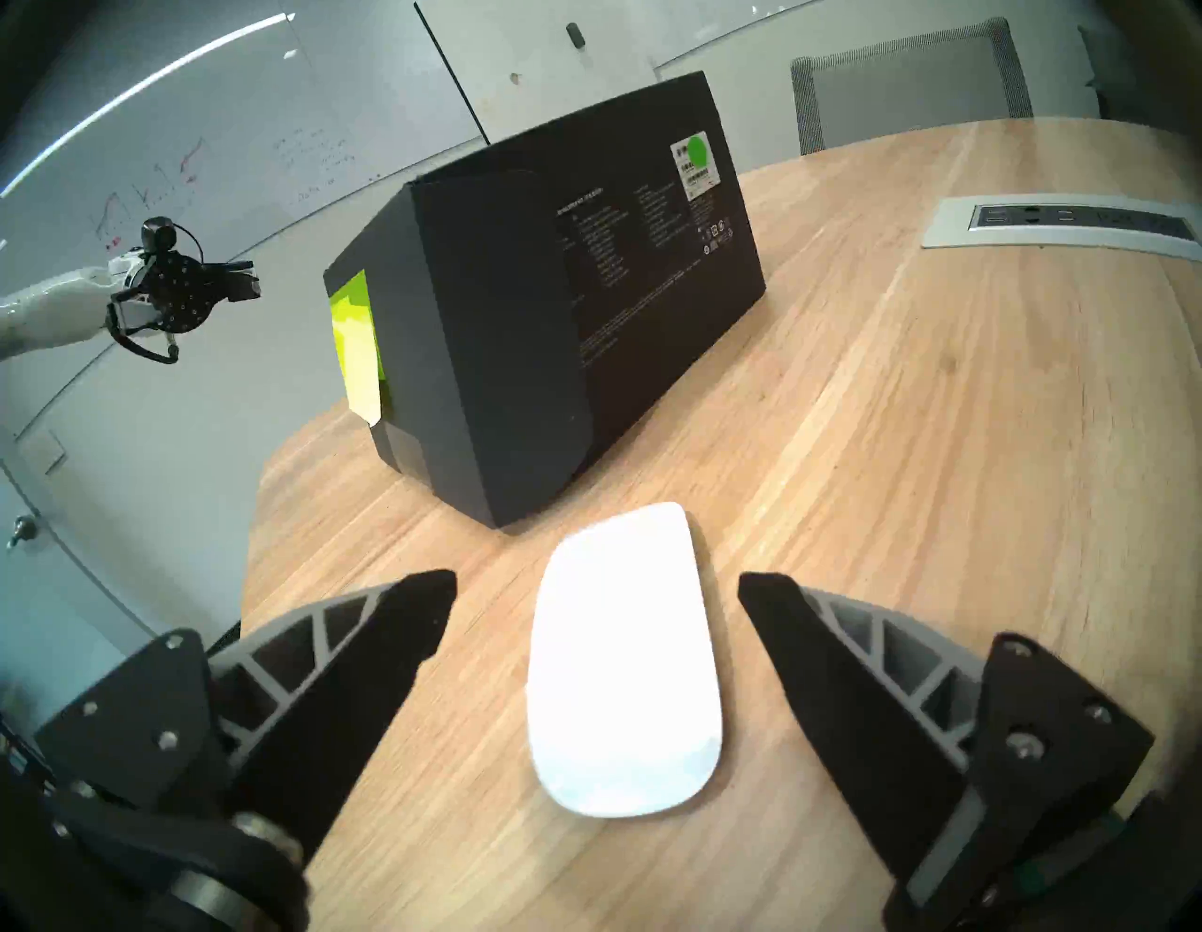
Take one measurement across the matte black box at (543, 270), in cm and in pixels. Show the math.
True size ~ 15.2 cm
Opposite edges: (495, 144), (610, 444)
Size in the image = sqrt((610 - 495)**2 + (444 - 144)**2) = 321 px
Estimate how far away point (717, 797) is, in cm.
10.2
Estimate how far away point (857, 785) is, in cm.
6.2
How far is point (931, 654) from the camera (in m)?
0.066
